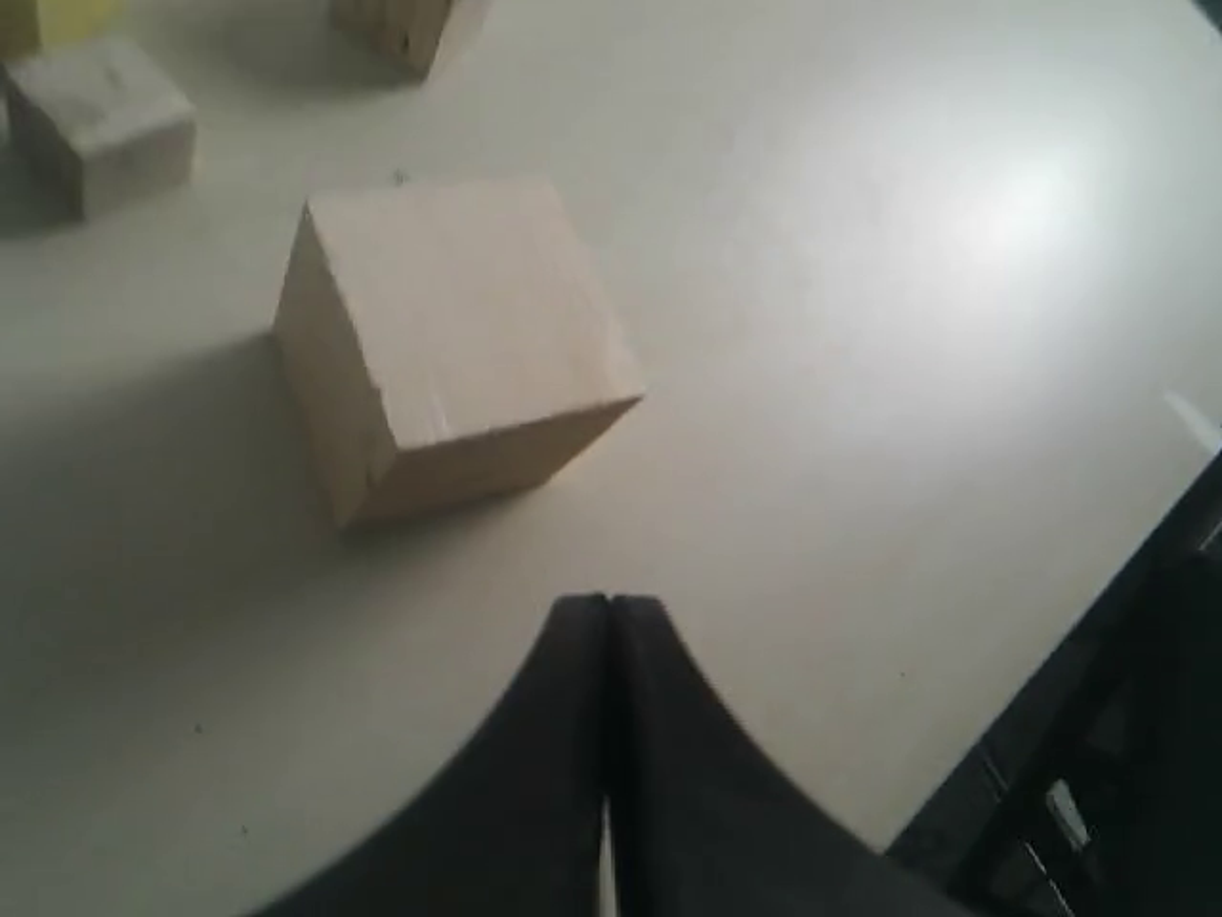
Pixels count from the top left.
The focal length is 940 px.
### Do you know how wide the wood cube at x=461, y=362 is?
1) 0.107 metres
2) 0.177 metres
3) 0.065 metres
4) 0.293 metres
1)

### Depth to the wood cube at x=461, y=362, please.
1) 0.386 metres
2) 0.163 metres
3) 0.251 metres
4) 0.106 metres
3)

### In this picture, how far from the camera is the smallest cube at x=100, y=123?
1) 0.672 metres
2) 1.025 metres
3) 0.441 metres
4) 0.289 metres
4)

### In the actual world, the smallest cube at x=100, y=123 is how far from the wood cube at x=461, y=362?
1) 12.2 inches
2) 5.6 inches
2)

